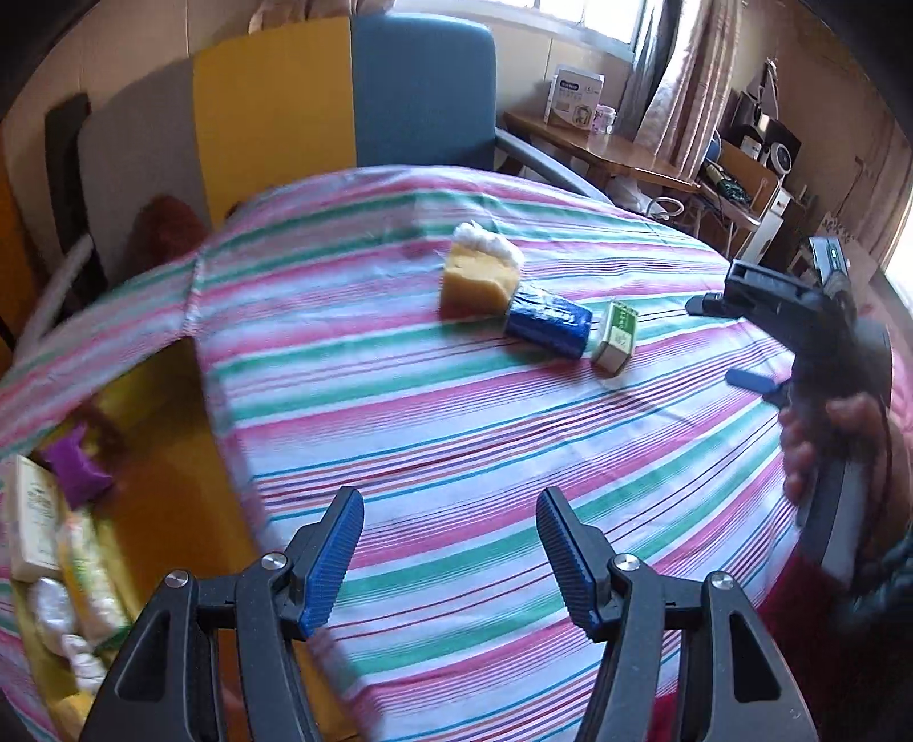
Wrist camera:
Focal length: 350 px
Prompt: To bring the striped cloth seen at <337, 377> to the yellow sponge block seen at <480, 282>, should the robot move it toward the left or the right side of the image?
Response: right

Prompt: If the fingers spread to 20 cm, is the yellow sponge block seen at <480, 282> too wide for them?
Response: no

